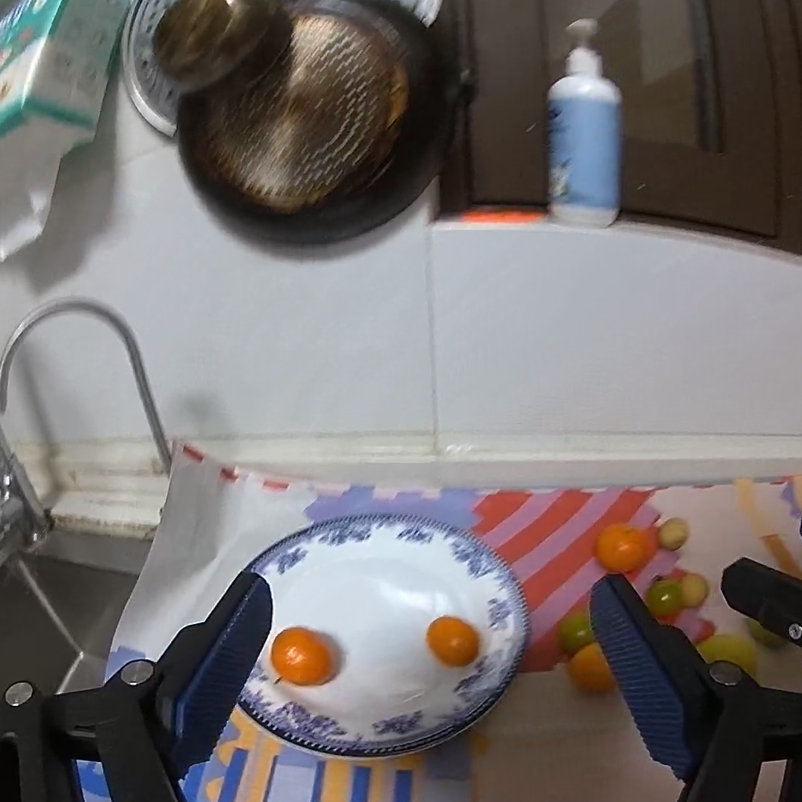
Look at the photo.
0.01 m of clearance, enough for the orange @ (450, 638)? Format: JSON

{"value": false}

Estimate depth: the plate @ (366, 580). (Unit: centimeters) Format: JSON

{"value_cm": 35.0}

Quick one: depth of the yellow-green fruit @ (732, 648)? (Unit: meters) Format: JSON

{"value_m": 0.221}

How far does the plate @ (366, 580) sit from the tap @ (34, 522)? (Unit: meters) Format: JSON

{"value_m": 0.440}

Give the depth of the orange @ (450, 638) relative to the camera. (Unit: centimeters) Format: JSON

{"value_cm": 27.2}

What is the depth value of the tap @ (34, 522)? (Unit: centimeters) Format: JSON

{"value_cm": 41.1}

